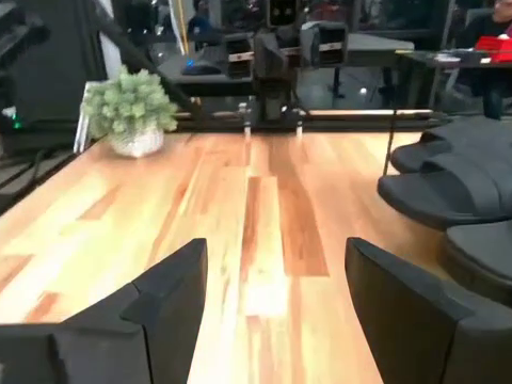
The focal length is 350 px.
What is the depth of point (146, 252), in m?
0.37
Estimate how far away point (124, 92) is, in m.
0.55
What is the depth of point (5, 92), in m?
0.75
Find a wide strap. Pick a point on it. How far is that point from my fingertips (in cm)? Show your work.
Where the fingertips would meet: at (283, 252), depth ≈ 10.9 cm
Wide strap: at (478, 182), depth ≈ 29.6 cm
Forward = object depth - fingertip depth = 29.6 - 10.9 = 18.7 cm
Right of the fingertips ≈ 18.7 cm
Down from the fingertips ≈ -2.8 cm
Straight-line distance = √(forward² + right² + down²) = √(18.7² + 18.7² + (-2.8)²) = 26.6 cm
